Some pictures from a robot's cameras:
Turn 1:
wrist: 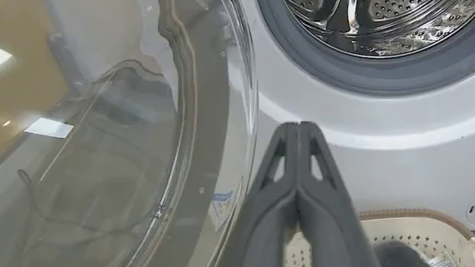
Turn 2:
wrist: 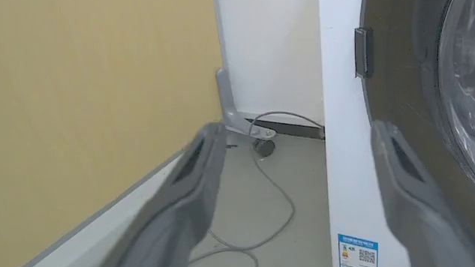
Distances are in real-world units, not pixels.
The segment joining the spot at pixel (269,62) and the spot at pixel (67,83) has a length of 56.0 centimeters.
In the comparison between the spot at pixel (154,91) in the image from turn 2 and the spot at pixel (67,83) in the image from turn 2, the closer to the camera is the spot at pixel (67,83) in the image from turn 2.
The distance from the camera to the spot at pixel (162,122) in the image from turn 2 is 103.8 centimeters.
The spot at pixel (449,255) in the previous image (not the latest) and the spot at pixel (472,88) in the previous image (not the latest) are 23.4 centimeters apart.
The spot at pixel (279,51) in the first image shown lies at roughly 45.2 centimeters from the camera.
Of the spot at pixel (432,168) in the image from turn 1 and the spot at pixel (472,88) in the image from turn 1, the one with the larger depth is the spot at pixel (432,168) in the image from turn 1.
